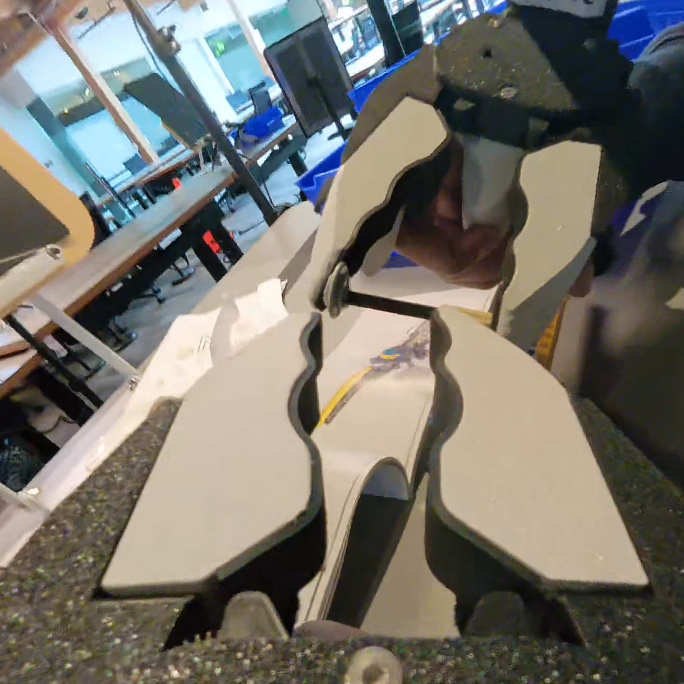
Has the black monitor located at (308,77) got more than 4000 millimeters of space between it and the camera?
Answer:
No
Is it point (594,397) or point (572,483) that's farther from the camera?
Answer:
point (594,397)
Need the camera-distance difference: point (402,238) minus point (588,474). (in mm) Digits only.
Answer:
148
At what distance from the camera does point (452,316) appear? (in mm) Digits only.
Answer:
117
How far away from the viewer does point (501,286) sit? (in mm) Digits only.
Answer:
157
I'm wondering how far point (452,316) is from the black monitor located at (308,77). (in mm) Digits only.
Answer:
1935
